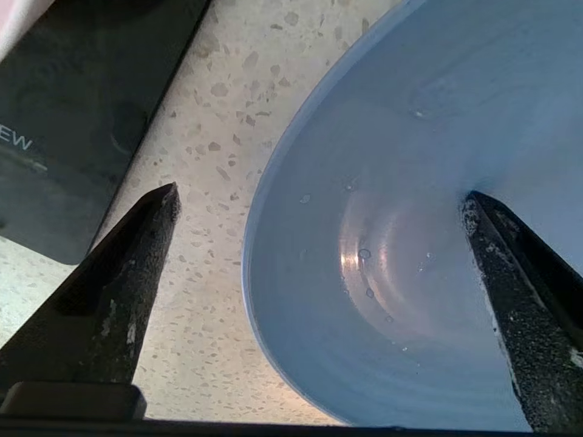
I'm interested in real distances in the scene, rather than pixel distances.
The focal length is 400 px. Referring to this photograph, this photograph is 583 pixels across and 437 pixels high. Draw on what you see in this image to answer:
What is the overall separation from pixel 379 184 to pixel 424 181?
1.6cm

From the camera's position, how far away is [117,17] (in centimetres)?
11.4

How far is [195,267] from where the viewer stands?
171mm

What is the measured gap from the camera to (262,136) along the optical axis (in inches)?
5.46

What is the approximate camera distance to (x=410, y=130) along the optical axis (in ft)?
0.416

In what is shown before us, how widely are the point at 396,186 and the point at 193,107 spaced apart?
0.246 ft

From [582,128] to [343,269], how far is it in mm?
92

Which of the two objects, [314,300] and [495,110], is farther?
[314,300]

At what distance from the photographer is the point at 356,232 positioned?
0.149 m

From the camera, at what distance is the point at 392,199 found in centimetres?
14.3

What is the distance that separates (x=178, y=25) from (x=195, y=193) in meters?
0.060

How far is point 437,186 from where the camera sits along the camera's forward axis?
139 millimetres

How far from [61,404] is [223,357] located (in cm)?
14.8

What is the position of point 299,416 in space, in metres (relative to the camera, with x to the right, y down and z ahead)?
(0.005, 0.114, 0.224)

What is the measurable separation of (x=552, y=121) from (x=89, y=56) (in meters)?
0.145

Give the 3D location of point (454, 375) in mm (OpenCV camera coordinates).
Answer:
(78, 75, 188)

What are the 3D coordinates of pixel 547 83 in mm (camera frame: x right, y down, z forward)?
(75, -40, 117)

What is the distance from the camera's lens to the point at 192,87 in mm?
129

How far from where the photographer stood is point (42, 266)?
0.169m
